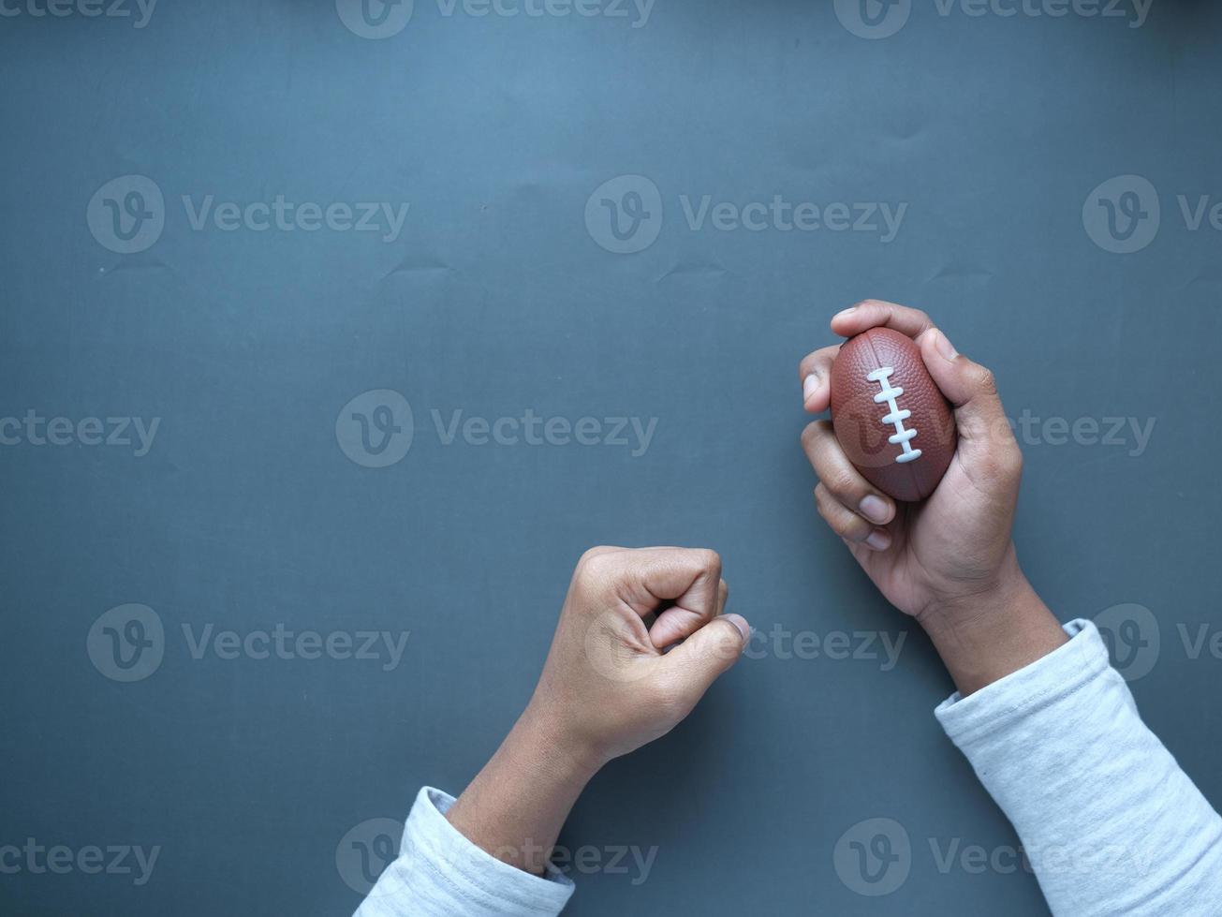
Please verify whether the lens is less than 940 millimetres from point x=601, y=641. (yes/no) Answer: Yes.
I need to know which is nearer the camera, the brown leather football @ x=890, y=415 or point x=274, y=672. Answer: The brown leather football @ x=890, y=415 is nearer the lens.
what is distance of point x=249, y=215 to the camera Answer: 661 millimetres or so.
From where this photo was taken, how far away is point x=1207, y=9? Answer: Its depth is about 661 millimetres.
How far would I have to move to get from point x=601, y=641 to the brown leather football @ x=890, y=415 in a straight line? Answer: Roughly 190 millimetres in a straight line.
